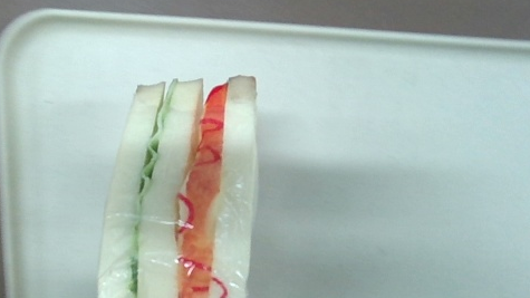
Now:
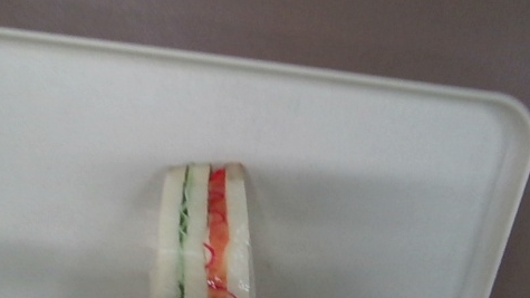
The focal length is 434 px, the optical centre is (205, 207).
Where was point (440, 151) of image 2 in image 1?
out of view
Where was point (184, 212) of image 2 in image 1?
moved
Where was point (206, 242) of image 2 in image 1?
moved
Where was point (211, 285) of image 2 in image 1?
moved
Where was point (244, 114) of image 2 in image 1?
[354, 90]
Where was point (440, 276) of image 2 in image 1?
out of view
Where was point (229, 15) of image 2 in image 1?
out of view
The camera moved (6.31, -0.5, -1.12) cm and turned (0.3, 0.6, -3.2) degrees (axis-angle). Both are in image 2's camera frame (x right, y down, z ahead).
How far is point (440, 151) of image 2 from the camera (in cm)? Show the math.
Match in image 1: out of view, so can't triangulate
Depth ≈ 26.8 cm
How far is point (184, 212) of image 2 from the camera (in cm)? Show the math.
Match in image 1: it moved, so can't triangulate
Depth ≈ 23.9 cm
